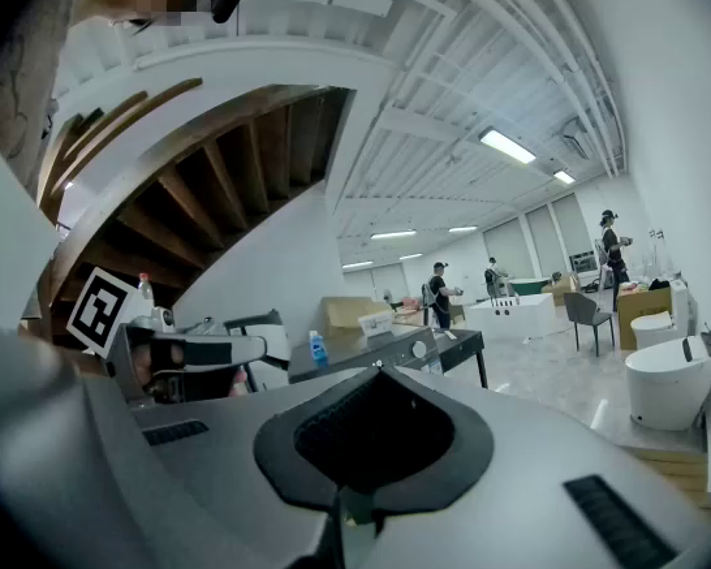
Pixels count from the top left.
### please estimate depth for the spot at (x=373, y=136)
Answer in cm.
143 centimetres

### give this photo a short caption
gripper's view of a bright white workspace

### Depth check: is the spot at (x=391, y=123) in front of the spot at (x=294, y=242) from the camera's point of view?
yes

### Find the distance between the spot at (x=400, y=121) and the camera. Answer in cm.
139 centimetres

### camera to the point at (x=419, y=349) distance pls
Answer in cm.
73 centimetres

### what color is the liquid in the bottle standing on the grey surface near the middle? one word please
blue

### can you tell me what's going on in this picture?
it's a wide fisheye view of a bright white room with a curved wooden staircase on the left, a few people standing around wearing dark caps, and white toilets on the right.

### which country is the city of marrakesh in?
morocco

